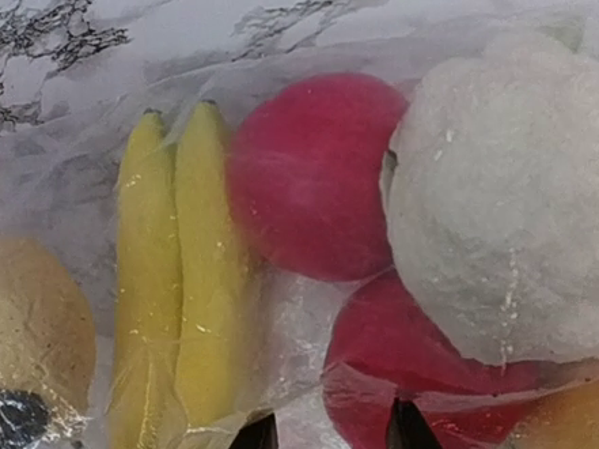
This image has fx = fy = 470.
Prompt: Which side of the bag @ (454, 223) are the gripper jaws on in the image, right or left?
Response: left

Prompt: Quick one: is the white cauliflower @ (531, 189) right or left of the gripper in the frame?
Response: right

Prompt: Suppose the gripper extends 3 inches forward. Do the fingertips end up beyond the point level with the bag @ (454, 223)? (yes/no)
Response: Yes

